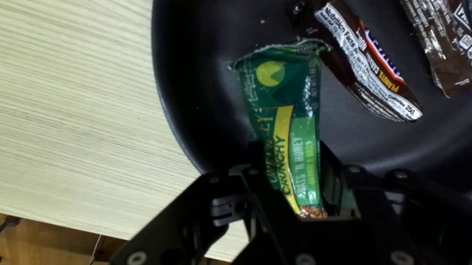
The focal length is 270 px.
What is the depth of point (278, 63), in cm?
12.9
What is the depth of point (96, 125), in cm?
24.3
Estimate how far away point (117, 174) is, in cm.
27.6
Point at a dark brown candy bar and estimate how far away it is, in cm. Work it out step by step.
Location: (323, 18)
Edge pixels: (336, 76), (376, 41)
Size in pixels = sqrt((376 - 336)**2 + (76 - 41)**2) = 53 px
Actual size ~ 3.4 cm
Depth = focal length * actual size / size in pixels = 270 * 3.4 / 53 = 17.3 cm
